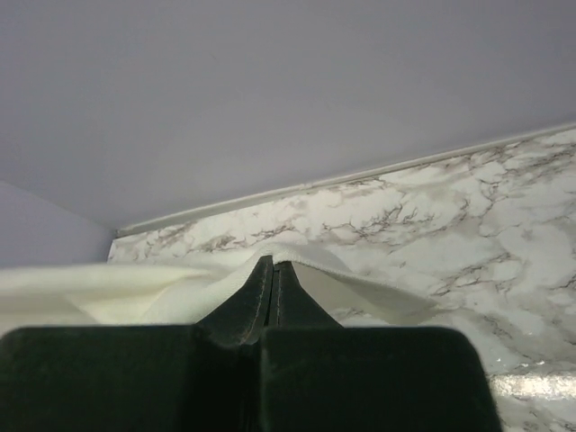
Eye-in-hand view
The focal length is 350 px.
**What is the direct line distance between the point at <320, 53> and the point at <475, 321> in millimeters?**
421 mm

**Give the 3D distance separating the point at <35, 210> and the point at <475, 210>. (Unit: millimeters)**
971 mm

**Depth estimate for the point at <475, 321>, please. (Unit: millimeters)**
484 mm

